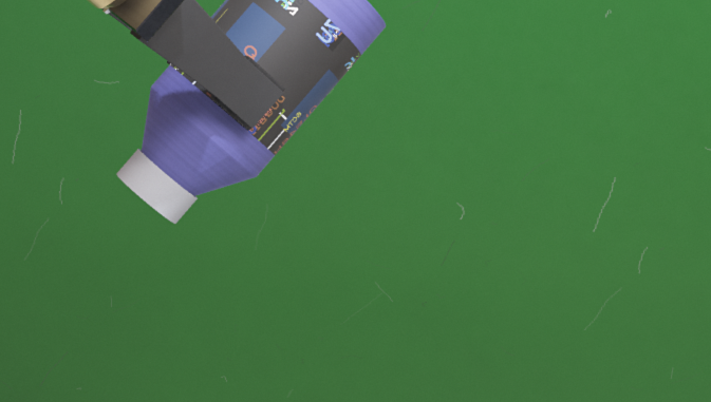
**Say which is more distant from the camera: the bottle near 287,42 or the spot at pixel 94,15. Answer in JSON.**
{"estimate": "spot at pixel 94,15"}

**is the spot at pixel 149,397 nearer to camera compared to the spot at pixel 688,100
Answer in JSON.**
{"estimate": false}

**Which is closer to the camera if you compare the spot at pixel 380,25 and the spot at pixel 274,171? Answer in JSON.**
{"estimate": "spot at pixel 380,25"}

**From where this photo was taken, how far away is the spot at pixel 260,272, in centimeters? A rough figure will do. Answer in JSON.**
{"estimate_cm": 97}

